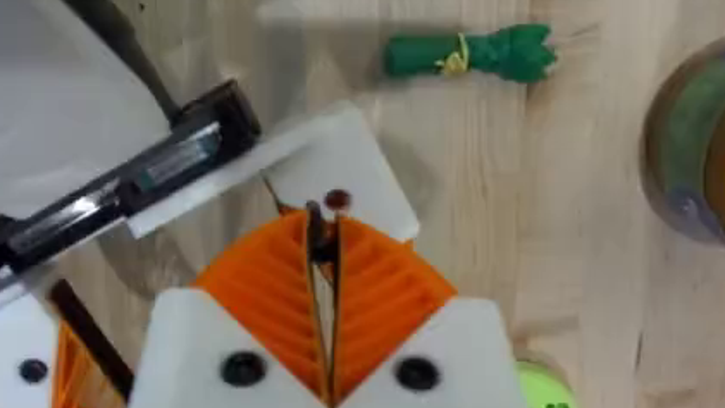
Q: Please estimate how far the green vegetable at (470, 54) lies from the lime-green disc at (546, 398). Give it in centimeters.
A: about 23.6 cm
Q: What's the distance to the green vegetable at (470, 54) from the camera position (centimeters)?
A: about 37.6 cm
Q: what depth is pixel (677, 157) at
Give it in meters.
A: about 0.376 m
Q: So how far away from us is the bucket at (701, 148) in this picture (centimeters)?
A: about 35.1 cm
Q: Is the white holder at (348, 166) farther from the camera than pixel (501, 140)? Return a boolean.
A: false
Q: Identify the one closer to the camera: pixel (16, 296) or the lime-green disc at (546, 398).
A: pixel (16, 296)
